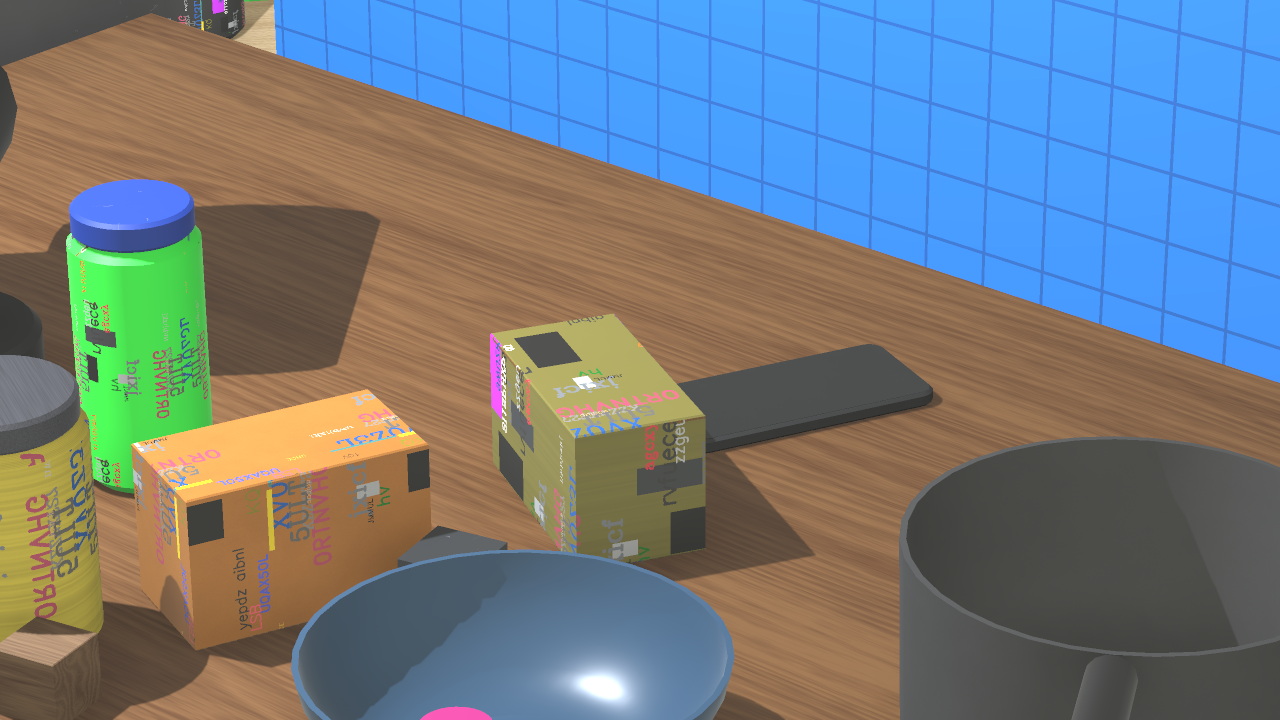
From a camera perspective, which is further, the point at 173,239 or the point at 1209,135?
the point at 1209,135

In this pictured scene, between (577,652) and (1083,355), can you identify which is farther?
(1083,355)

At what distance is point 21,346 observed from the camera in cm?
202.1

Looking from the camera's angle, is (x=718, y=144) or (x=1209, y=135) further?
(x=718, y=144)

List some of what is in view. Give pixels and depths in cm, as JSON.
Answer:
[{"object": "jar", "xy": [137, 319], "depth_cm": 189.4}]

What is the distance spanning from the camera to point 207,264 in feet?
7.22

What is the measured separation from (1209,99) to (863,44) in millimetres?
249

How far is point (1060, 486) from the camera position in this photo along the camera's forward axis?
1.74 metres

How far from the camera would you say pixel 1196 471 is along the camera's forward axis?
1731 millimetres

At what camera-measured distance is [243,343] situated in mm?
2103

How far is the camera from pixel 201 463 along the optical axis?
179.7 cm

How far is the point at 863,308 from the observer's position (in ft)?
7.02

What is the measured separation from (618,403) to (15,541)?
304 millimetres

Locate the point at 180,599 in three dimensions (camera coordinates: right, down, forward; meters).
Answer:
(-0.214, 0.112, 1.800)

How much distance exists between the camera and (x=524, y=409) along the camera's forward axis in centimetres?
190.2

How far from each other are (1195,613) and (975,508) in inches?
4.70

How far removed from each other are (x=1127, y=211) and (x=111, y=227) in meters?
0.66

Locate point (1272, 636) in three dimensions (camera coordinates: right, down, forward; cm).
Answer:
(28.5, 12.4, 173.5)
